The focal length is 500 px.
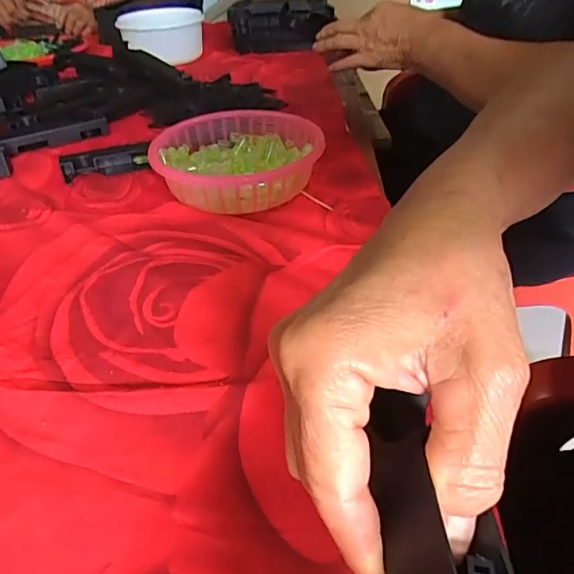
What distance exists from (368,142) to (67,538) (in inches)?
21.45

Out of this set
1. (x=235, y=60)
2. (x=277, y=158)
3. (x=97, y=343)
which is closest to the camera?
(x=97, y=343)

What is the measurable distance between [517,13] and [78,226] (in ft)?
1.66

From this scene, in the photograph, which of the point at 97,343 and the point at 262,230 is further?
the point at 262,230

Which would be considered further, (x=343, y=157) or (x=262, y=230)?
(x=343, y=157)

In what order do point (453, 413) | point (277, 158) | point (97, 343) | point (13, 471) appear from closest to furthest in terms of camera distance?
1. point (453, 413)
2. point (13, 471)
3. point (97, 343)
4. point (277, 158)

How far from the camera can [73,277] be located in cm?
40.0

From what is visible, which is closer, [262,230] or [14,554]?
[14,554]

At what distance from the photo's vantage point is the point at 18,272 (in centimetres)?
39.5

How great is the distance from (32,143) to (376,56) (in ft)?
1.47

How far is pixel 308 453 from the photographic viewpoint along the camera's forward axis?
0.509 ft

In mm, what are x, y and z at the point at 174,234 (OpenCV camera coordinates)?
(-102, -47, 444)

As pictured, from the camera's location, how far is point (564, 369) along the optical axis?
0.33 m

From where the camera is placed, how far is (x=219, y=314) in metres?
0.36

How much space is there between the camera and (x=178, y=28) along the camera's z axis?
86.4 cm

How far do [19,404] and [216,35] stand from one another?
974mm

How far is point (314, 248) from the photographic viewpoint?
41.6 centimetres

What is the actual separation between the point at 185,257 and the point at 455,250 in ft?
0.94

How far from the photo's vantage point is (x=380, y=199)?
476 millimetres

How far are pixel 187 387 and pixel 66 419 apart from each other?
72 mm

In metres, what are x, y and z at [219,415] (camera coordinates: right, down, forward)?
(-0.039, 0.074, 0.285)

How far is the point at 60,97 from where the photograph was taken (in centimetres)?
74.4

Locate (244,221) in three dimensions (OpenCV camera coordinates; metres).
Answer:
(-0.039, -0.059, 0.447)
